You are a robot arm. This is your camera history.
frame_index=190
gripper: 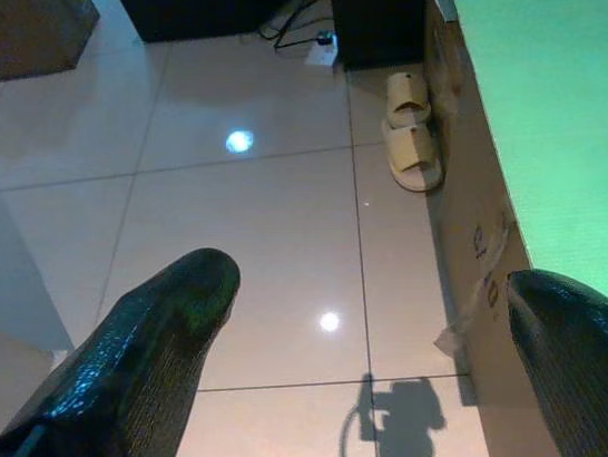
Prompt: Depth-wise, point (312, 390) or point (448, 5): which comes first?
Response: Point (448, 5)

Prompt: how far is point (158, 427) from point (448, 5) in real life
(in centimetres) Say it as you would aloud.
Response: Thirty-nine centimetres

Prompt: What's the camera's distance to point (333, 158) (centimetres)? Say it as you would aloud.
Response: One hundred two centimetres

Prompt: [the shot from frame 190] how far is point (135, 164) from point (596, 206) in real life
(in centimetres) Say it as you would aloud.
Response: One hundred seven centimetres

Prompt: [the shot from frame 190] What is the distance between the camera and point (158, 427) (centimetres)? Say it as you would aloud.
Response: Seven centimetres

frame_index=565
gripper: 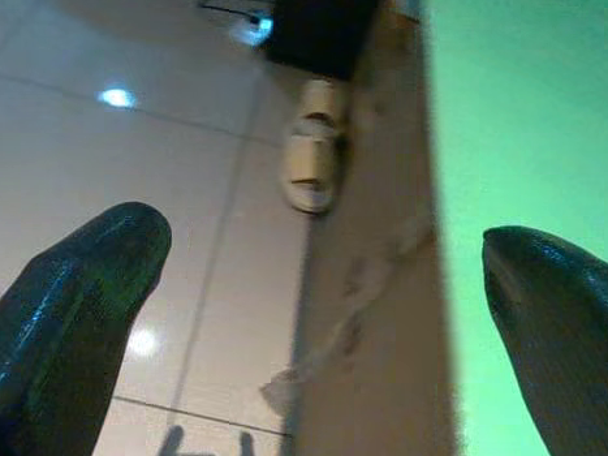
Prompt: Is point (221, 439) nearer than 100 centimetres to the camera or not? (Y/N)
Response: Y

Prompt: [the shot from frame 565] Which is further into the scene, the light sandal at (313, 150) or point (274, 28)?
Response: Point (274, 28)

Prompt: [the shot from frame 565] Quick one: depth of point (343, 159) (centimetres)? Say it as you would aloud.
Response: Ninety-three centimetres

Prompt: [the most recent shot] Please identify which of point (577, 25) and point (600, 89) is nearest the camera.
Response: Point (600, 89)

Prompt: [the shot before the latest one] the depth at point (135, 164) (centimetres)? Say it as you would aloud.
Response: One hundred thirteen centimetres

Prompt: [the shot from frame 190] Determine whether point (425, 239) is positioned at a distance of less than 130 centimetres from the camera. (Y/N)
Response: Y

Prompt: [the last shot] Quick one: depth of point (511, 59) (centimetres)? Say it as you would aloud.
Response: Thirty-five centimetres

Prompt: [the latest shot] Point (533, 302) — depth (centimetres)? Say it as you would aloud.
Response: Nine centimetres

